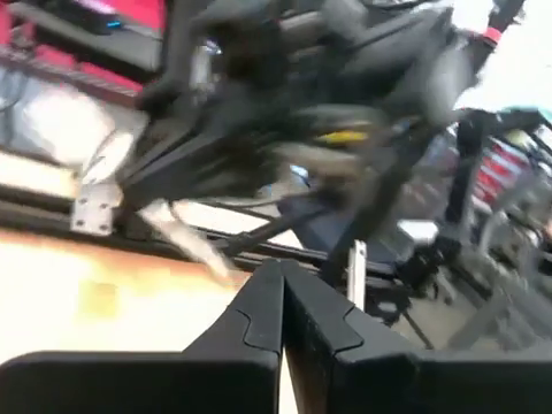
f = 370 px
Please determine whether the surface at (165, 323) is closer to the camera than the surface at (429, 276).
a: Yes
b: No
a: Yes

Checking: how far is the surface at (85, 263) from my camera right now?
a: 450 millimeters
b: 832 millimeters
a: 450 millimeters

Can you tell how far the surface at (211, 317) is from the camera?
a: 312 millimeters
b: 481 millimeters
c: 741 millimeters
b: 481 millimeters

Find the depth of the surface at (145, 304).
a: 697 millimeters
b: 446 millimeters
b: 446 millimeters

Estimate how far the surface at (84, 61) lies from the surface at (165, 323) in the physical scene.
a: 971 millimeters
b: 682 millimeters
c: 1967 millimeters
d: 1382 millimeters
b: 682 millimeters

Going by depth from the camera, is the surface at (222, 291) the nearer one relative to the surface at (84, 61)?
a: Yes
b: No
a: Yes

